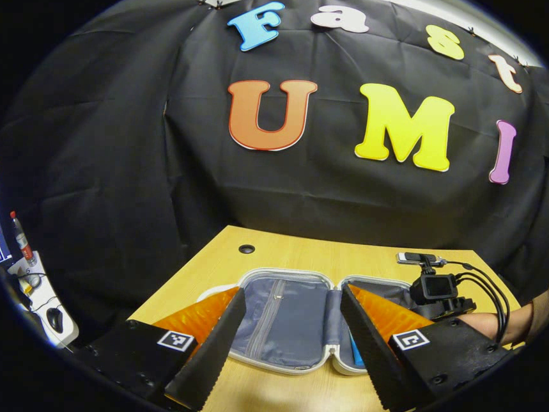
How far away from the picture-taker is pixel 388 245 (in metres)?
0.62

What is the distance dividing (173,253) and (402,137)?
91.8cm

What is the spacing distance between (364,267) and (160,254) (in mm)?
703

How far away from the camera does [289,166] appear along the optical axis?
60.8cm

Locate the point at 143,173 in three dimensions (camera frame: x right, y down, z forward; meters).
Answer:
(-0.433, -0.116, 0.557)

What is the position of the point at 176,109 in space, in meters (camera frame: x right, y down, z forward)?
(-0.347, -0.368, 0.567)

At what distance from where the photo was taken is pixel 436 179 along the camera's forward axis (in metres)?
0.49

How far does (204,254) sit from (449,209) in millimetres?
814

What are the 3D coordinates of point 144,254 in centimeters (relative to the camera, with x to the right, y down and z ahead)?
(-47.2, 19.4, 60.4)

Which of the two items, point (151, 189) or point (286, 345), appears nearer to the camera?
point (286, 345)

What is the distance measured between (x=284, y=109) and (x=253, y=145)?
161mm

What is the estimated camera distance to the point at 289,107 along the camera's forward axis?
549 millimetres

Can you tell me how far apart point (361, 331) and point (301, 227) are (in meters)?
0.58

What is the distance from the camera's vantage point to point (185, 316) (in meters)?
0.10

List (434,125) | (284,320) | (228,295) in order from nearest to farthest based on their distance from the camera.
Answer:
(228,295)
(284,320)
(434,125)

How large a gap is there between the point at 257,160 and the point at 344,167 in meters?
0.27

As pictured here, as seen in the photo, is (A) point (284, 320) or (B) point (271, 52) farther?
(B) point (271, 52)

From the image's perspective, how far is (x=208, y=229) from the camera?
0.75 metres

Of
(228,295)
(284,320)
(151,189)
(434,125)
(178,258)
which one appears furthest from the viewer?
(178,258)

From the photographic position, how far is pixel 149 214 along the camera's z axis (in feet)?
1.98

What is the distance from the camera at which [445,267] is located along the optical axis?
18.22 inches

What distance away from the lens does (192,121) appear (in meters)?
0.58

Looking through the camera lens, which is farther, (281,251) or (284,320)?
(281,251)
